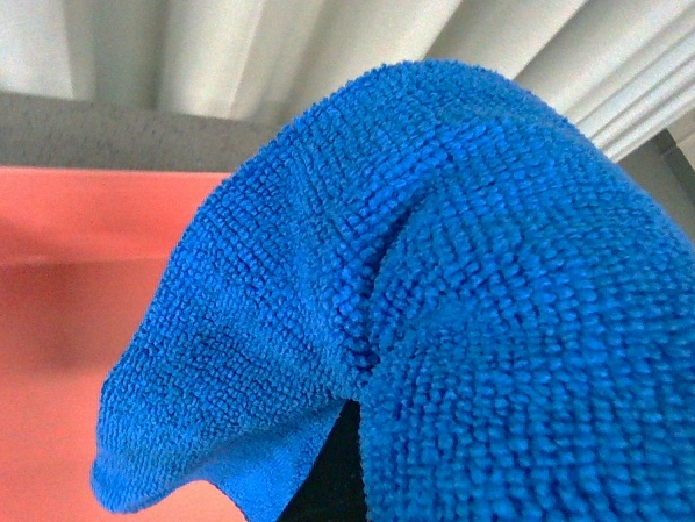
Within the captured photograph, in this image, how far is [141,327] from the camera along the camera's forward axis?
0.335 feet

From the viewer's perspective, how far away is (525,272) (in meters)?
0.061

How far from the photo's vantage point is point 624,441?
0.053 metres

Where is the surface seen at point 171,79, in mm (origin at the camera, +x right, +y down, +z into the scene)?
(-153, -157, 402)

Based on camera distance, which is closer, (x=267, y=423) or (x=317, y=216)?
(x=317, y=216)

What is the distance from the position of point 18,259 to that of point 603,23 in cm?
52.8

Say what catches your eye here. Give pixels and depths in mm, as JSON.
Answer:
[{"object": "bin", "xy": [80, 288], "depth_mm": 327}, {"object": "towel", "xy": [463, 288], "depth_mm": 63}]

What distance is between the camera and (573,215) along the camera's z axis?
0.210 ft

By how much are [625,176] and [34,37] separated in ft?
1.323

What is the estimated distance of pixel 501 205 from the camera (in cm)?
6.5

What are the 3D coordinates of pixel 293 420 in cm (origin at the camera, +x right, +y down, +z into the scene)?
(-1.2, 3.5, 10.1)

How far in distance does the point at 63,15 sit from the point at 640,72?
542 mm

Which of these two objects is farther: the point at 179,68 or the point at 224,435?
the point at 179,68

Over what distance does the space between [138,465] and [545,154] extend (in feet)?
0.370

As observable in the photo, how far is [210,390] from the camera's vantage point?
9.9 cm

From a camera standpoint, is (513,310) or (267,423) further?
(267,423)

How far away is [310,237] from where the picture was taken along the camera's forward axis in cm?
7.6

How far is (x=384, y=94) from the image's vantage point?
0.079m
